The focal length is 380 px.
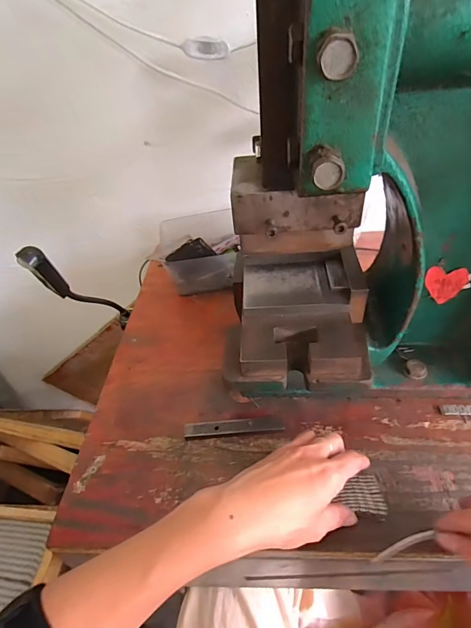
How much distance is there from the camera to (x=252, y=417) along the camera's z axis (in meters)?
0.395

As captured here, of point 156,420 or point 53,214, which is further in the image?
point 53,214

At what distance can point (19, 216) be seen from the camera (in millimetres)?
686

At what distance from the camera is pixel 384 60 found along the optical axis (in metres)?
0.193

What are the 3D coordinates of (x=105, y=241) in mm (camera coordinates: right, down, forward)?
(-241, -132, 719)

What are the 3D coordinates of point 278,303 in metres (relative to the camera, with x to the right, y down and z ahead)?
(0.042, -0.009, 0.365)

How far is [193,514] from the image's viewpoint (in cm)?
24.4

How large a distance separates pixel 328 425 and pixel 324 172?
0.859 ft

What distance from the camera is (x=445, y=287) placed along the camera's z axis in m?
0.372

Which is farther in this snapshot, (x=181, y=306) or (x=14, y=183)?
(x=14, y=183)

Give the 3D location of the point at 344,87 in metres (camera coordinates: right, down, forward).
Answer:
(0.056, -0.116, 0.201)

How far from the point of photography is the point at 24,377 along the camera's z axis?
1.024 m

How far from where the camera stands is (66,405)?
111.2 centimetres

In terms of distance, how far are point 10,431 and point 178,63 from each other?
64.3cm

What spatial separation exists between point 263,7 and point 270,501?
0.307 meters

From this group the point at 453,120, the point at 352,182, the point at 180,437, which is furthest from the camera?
the point at 180,437

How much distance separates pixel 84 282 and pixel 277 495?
627 mm

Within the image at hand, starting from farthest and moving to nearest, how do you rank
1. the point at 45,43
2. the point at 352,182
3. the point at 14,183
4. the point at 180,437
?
the point at 14,183 > the point at 45,43 > the point at 180,437 > the point at 352,182

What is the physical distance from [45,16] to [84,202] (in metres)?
0.256

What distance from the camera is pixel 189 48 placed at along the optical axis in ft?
1.571

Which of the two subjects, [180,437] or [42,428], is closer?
[180,437]

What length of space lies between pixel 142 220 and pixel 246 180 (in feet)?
1.385

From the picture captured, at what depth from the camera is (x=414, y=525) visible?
0.300m
